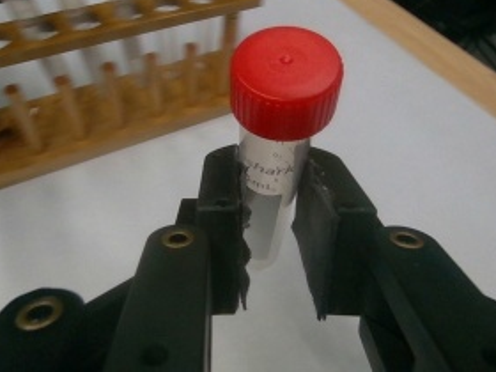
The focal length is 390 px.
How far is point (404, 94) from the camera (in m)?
0.374
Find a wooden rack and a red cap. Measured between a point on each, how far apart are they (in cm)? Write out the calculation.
Wooden rack: pixel (34, 137), depth: about 26.6 cm
Red cap: pixel (287, 71), depth: about 5.9 cm
Gap in the image plane: about 14.5 cm
Depth gap = 26.6 - 5.9 = 20.7 cm
Straight-line distance = sqrt(gap in the image plane^2 + depth gap^2) = sqrt(14.5^2 + 20.7^2) = 25.3 cm
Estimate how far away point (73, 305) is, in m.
0.056
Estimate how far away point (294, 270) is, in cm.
25.5
